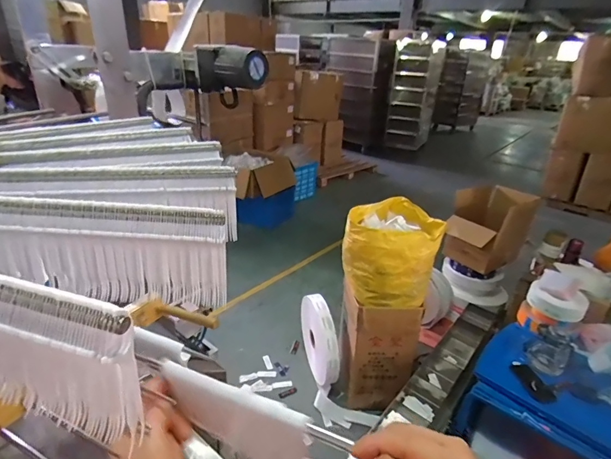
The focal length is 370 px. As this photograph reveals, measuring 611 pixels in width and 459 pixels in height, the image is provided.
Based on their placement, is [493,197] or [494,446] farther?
[493,197]

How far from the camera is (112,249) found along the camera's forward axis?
26.6cm

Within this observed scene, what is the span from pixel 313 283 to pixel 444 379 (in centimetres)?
109.3

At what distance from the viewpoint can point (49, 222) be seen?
253 millimetres

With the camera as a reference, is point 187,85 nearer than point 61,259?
No

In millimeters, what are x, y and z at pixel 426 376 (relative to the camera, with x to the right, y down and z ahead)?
(458, 557, 1411)

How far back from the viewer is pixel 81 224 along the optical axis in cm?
25.3

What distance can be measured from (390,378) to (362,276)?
1.593 feet

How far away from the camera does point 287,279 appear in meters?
2.47

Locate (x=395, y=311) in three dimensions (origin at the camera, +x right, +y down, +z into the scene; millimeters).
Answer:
(336, 307, 1396)

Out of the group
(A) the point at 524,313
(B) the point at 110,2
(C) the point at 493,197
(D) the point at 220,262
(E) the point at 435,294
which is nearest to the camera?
(D) the point at 220,262

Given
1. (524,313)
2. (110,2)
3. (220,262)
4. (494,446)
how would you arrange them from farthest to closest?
(524,313) → (494,446) → (110,2) → (220,262)

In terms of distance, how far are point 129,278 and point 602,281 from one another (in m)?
1.99

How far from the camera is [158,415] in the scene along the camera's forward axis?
0.33 meters

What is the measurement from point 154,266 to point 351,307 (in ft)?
4.33

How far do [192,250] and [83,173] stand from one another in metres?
0.15

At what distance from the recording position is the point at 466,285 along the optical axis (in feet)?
6.94

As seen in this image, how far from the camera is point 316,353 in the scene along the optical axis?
1742 millimetres

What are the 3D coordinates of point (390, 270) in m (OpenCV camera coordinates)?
(0.311, 0.148, 1.358)

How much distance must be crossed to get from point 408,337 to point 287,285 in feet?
3.55

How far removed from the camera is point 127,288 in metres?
0.28

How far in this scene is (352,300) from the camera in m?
1.50

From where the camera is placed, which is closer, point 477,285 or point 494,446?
point 494,446
